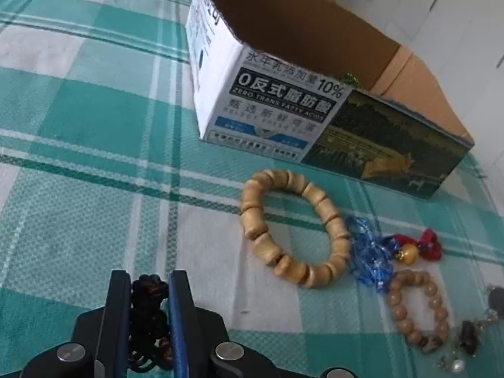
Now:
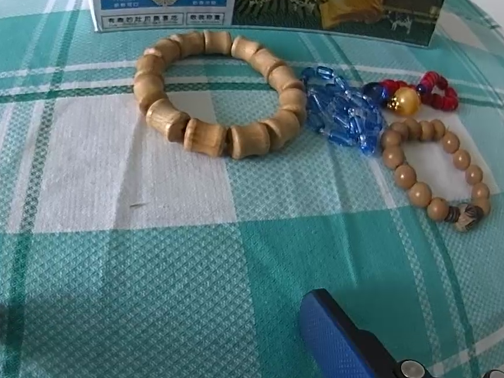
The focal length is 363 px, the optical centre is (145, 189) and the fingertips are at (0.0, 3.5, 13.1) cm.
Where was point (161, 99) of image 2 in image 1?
[266, 233]
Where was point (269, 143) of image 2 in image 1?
[329, 281]
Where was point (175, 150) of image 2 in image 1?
[266, 272]
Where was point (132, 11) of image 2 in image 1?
[235, 133]
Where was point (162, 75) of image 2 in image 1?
[262, 207]
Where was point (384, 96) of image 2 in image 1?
[395, 248]
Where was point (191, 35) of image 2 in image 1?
[281, 173]
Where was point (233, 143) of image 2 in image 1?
[308, 278]
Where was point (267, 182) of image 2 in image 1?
[320, 306]
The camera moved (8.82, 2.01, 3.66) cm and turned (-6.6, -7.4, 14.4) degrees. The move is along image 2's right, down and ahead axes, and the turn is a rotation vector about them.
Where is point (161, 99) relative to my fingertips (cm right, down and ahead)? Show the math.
Same point in image 1: (266, 233)
Lens distortion: small
Corrected for the turn = (266, 233) rotated by (6.6, 7.4, -14.4) degrees = (322, 153)
Shift in x = 322 - 161 = 161 px
Pixels from centre = 322 - 145 = 177 px
Depth = (focal length * move right - pixels from centre * move ahead) / shift = (363 * 8.82 - 177 * 3.66) / 161 = (3201.66 - 647.82) / 161 = 2553.84 / 161 = 15.9 cm
Right of the camera = (x - centre x) * depth / focal length = (161 - 145) * 15.9 / 363 = 0.7 cm
Down from the camera = (y - centre y) * depth / focal length = (99 - 189) * 15.9 / 363 = -3.9 cm
From the fingertips = (right, down, depth) - fingertips = (0.7, -3.9, 15.9) - (0.0, 3.5, 13.1) = (0.7, -7.4, 2.8) cm
Between the fingers? no
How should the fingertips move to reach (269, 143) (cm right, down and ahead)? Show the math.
Same point in image 1: (329, 281)
Lens distortion: too large to triangulate
Estimated depth: about 14.3 cm
Right of the camera: about 5.1 cm
Down from the camera: about -1.9 cm
From the fingertips = (right, down, depth) - fingertips = (5.1, -1.9, 14.3) - (0.0, 3.5, 13.1) = (5.1, -5.4, 1.2) cm
Between the fingers? no
